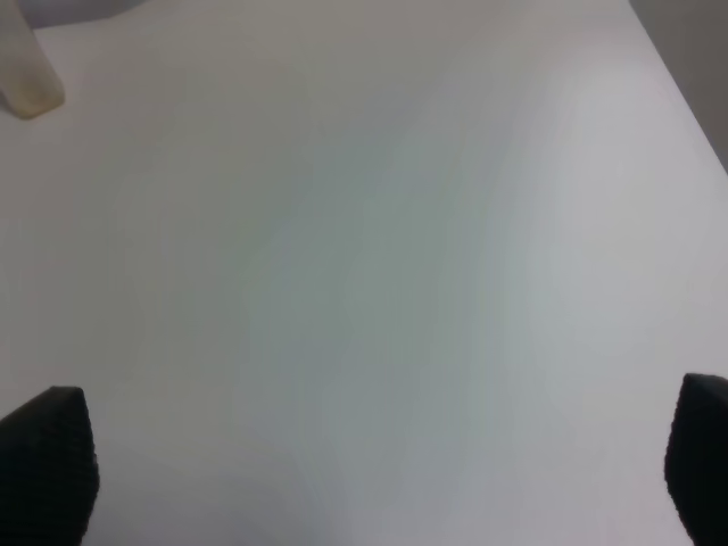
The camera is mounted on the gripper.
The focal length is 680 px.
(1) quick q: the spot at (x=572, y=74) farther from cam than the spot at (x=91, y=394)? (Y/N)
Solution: Y.
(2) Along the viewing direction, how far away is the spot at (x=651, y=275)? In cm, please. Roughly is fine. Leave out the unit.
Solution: 38
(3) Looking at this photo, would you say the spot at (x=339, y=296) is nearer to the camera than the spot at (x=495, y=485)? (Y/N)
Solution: N.
